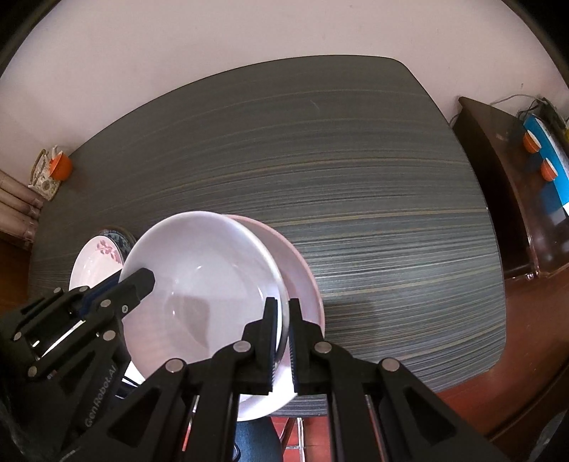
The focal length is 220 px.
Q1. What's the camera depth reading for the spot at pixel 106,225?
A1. approximately 281 millimetres

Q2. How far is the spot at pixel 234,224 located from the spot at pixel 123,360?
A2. approximately 88 millimetres

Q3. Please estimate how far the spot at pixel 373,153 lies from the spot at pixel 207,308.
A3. approximately 250 millimetres

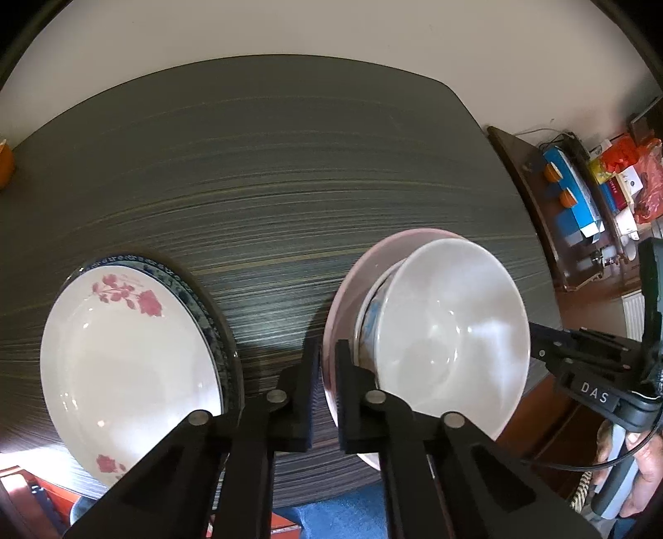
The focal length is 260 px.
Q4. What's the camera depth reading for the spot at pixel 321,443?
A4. approximately 170 millimetres

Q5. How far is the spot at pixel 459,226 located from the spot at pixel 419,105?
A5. approximately 232 millimetres

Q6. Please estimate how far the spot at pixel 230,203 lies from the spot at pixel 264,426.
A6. approximately 192 millimetres

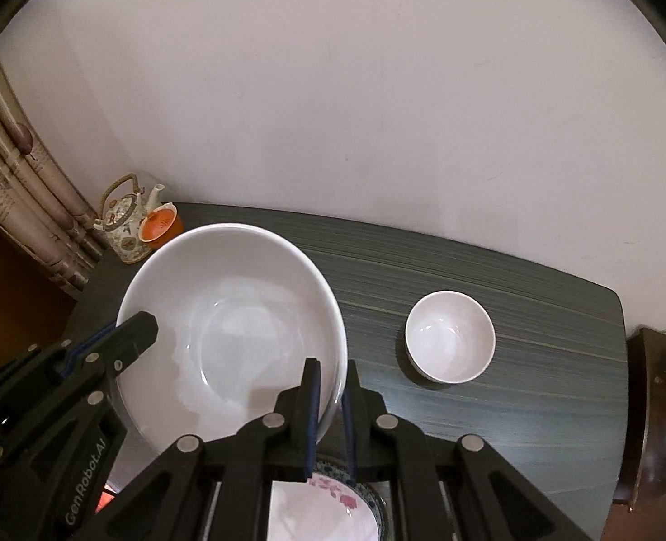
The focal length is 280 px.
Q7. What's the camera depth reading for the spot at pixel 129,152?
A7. approximately 454 millimetres

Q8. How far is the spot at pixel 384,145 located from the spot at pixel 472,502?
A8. approximately 370 millimetres

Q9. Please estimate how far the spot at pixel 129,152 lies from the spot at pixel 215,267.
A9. approximately 582 millimetres

